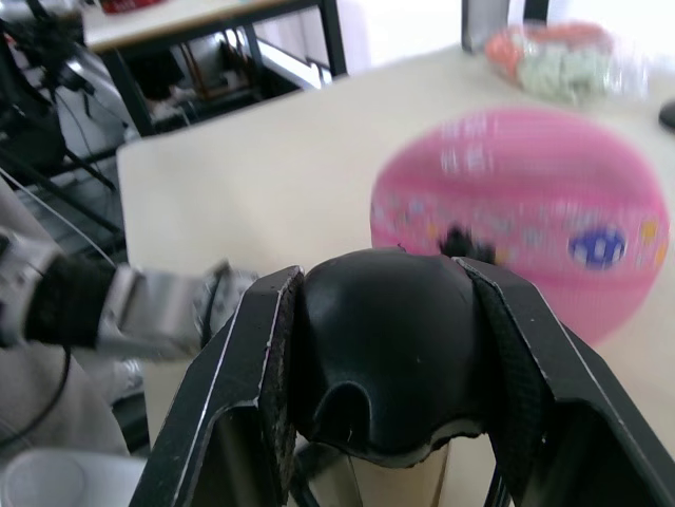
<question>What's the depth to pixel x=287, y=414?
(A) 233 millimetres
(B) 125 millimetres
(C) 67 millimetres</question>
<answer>C</answer>
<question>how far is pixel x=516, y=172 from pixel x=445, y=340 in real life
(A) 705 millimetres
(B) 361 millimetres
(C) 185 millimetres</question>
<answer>C</answer>
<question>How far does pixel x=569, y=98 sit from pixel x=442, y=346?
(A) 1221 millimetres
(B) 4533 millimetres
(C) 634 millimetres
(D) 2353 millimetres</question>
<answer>C</answer>
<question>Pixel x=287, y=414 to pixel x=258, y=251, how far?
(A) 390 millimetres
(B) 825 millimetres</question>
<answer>A</answer>
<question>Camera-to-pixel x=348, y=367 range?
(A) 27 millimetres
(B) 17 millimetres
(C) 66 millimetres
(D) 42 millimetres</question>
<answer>C</answer>
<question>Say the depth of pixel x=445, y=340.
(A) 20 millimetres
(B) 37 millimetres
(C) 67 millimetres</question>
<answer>C</answer>
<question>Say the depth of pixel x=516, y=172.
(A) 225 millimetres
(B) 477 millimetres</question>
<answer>A</answer>
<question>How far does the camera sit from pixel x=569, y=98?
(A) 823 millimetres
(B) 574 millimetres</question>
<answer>B</answer>
